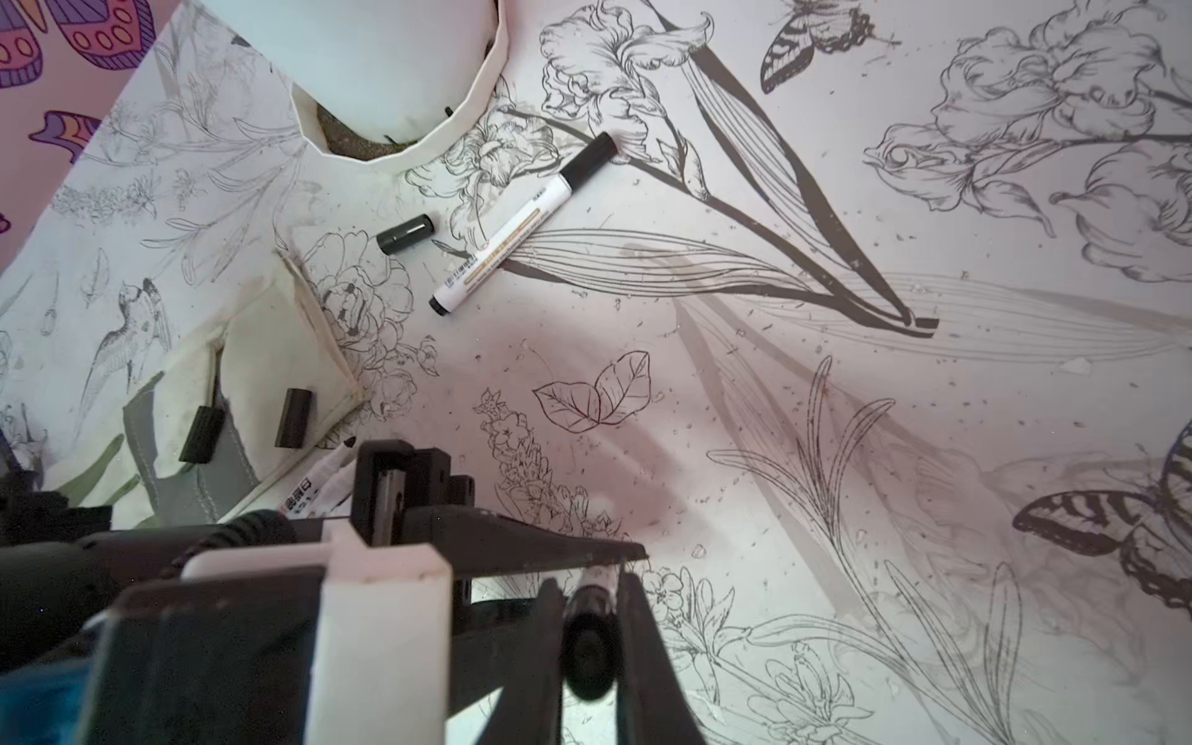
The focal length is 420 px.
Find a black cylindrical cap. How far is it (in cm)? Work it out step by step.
Location: (598, 151)
Edges: (566, 180), (612, 139)
Span in pixels = √((612 - 566)² + (180 - 139)²) = 62 px
Actual span ≈ 3.4 cm
Depth = focal length · actual span / span in pixels = 420 · 3.4 / 62 = 23.0 cm
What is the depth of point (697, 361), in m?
0.214
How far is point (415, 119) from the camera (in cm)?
26.6
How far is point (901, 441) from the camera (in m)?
0.185
